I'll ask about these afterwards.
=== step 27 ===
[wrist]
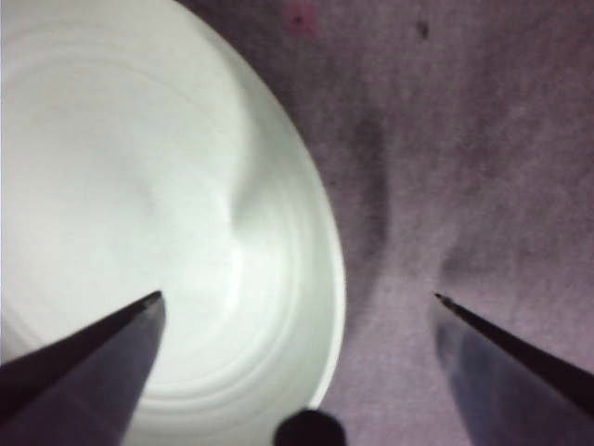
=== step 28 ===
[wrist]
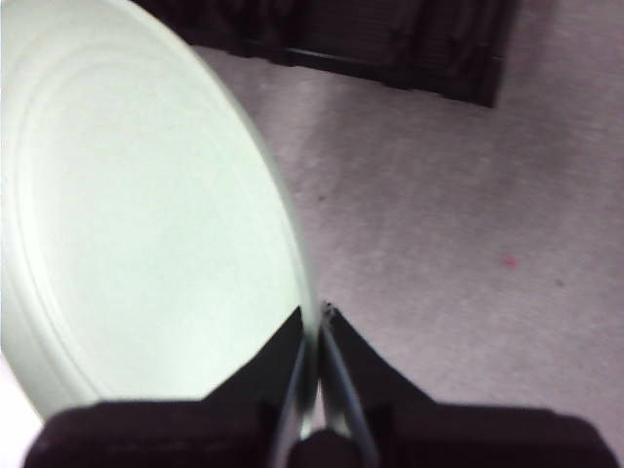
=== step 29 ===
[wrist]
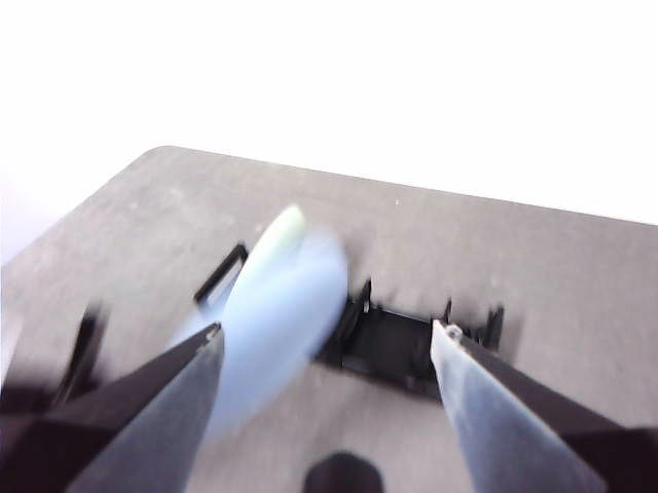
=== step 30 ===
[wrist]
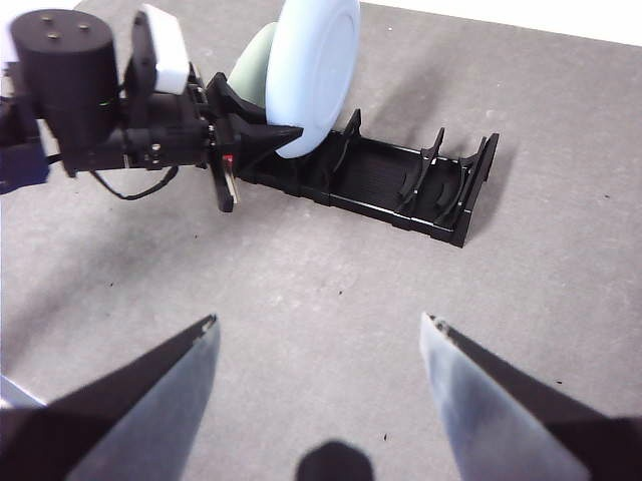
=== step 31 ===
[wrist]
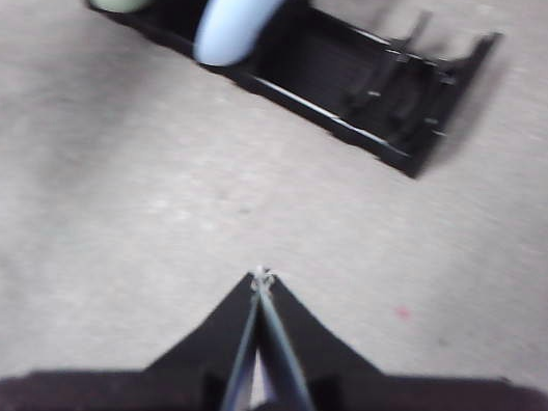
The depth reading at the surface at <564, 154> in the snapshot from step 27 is 5.0in.
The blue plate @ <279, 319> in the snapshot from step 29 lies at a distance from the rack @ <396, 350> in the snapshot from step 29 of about 8.7in.
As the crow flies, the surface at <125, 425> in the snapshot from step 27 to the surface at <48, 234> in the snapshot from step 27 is 4.5in.
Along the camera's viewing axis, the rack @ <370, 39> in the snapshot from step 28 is 15.0in out.
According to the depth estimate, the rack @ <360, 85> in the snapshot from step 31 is 17.9in from the camera.
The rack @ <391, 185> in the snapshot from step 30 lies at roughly 23.7in from the camera.
